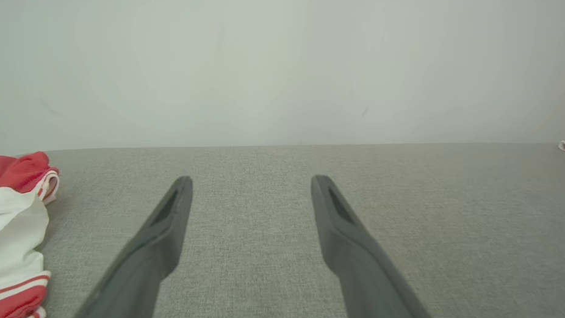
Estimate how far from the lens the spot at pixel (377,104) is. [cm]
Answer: ~59.1 centimetres
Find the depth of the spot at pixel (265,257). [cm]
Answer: ~22.6 centimetres
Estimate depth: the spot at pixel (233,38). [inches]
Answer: ~19.2 inches
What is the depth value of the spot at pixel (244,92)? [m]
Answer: ~0.534 metres
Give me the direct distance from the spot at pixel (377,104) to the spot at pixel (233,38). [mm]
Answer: ~298 millimetres
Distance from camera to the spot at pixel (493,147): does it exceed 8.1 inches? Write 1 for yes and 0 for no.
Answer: 1
